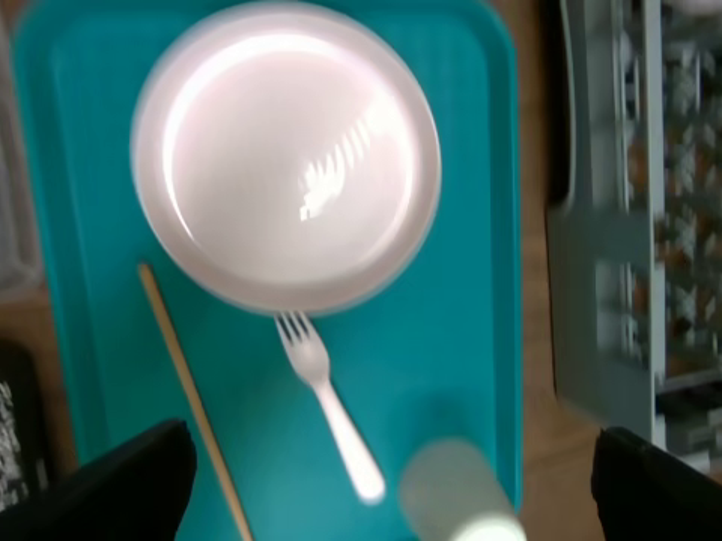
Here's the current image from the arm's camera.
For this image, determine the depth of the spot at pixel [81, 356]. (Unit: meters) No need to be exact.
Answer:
That's 0.32 m.
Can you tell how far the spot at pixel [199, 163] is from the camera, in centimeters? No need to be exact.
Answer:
Depth: 31 cm.
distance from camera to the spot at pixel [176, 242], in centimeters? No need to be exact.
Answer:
Looks like 31 cm.
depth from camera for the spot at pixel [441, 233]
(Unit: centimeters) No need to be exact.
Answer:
Depth: 35 cm.
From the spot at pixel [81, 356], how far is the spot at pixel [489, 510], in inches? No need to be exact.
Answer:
About 11 in, straight-line.
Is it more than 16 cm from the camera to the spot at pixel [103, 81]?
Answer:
Yes
